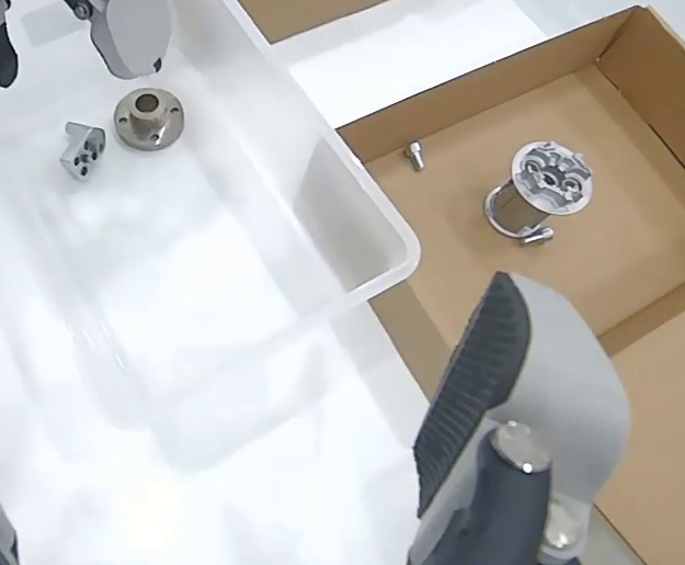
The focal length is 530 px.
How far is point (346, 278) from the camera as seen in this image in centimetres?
38.8

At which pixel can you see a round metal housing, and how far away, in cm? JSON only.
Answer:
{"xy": [541, 188], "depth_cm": 40.1}

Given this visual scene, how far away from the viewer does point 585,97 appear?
0.503m

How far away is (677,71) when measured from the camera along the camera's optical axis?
0.476 metres

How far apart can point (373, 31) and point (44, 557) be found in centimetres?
47.5

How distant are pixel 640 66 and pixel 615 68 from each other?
0.83 inches

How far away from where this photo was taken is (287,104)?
0.345 m

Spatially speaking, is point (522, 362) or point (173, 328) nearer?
point (522, 362)

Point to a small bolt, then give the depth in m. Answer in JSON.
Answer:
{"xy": [417, 154], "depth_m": 0.438}

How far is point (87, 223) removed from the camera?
35.9 cm

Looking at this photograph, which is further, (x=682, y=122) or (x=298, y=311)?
(x=682, y=122)

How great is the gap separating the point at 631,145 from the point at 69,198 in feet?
1.561

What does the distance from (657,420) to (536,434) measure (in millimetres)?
288

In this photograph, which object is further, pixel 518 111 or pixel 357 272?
pixel 518 111

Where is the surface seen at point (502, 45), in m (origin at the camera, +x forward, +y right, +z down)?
(0.497, 0.145, -0.213)

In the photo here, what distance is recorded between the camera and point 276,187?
0.402 meters

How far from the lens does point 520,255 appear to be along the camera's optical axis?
43.3cm

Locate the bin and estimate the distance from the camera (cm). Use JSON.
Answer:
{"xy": [361, 195], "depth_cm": 33.4}

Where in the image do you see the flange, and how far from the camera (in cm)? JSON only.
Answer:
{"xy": [150, 120], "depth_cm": 37.5}

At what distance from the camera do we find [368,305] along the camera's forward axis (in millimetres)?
393

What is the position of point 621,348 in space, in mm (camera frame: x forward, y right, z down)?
(347, 164, 41)
